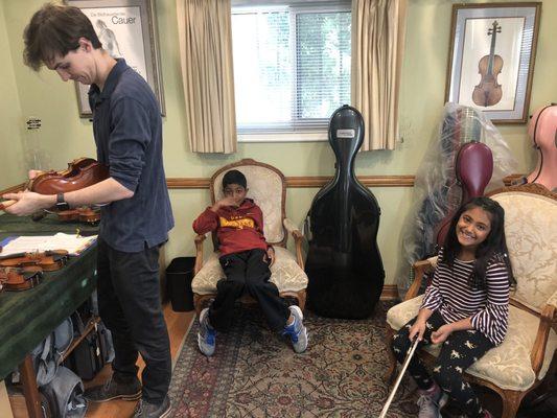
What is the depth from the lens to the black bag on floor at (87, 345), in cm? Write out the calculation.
Edge pixels: (99, 319), (62, 364)
Actual span parallel to the image plane ≈ 27.1 cm
Span in pixels = √((99 - 62)² + (364 - 319)²) = 58 px
Focal length ≈ 440 px
Distance = focal length · actual span / span in pixels = 440 · 27.1 / 58 = 205.6 cm
